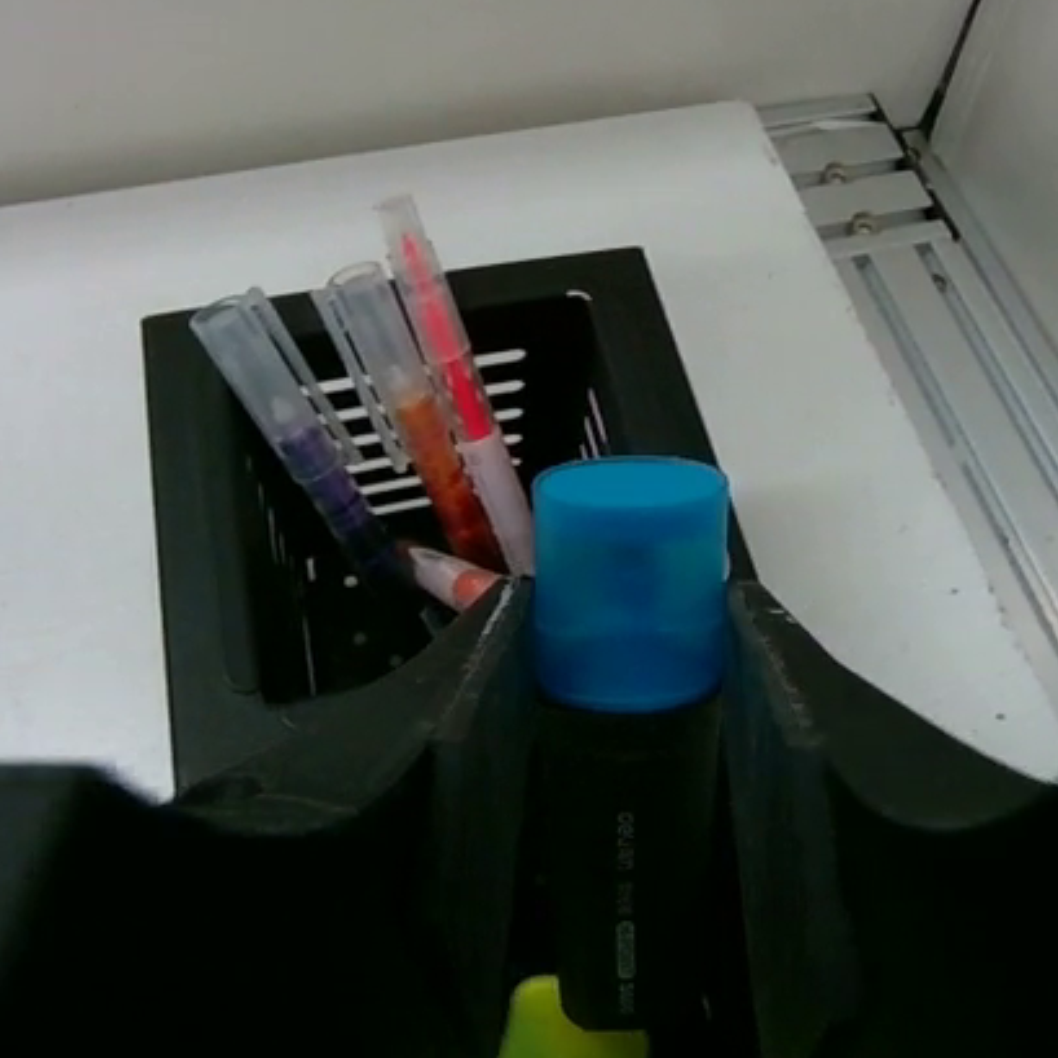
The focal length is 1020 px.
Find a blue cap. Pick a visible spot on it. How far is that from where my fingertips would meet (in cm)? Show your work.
Where the fingertips would meet: at (625, 604), depth ≈ 14.9 cm
Blue cap: at (629, 529), depth ≈ 12.8 cm
Forward = object depth - fingertip depth = 12.8 - 14.9 = -2.1 cm
Right of the fingertips ≈ 0.1 cm
Down from the fingertips ≈ -1.2 cm
Distance = sqrt(forward^2 + right^2 + down^2) = sqrt((-2.1)^2 + 0.1^2 + (-1.2)^2) = 2.4 cm
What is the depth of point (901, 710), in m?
0.094
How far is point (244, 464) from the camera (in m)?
0.198
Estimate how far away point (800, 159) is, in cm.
45.0
